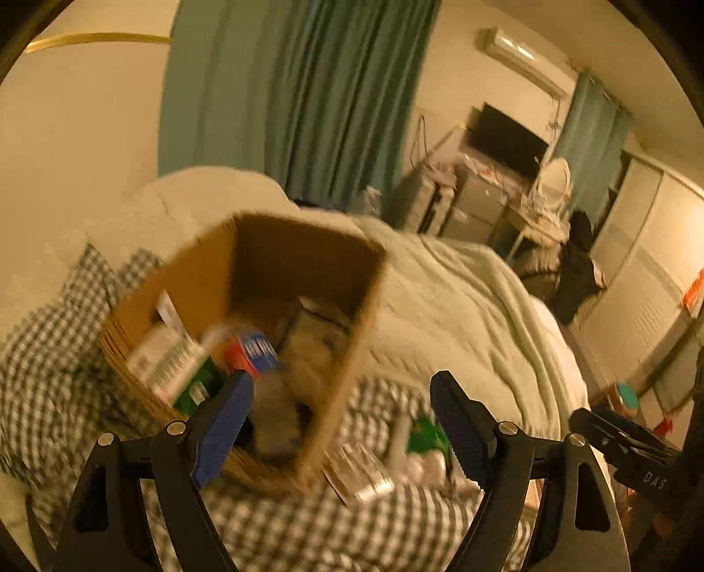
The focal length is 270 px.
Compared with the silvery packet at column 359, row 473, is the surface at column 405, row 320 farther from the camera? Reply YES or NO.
YES

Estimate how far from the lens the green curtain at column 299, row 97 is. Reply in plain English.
The image puts the green curtain at column 299, row 97 at a depth of 1.66 m.

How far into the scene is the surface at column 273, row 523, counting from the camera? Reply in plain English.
The range from the camera to the surface at column 273, row 523 is 0.18 m.

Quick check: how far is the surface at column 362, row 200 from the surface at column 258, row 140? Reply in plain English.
Between the surface at column 362, row 200 and the surface at column 258, row 140, the distance is 0.80 m.

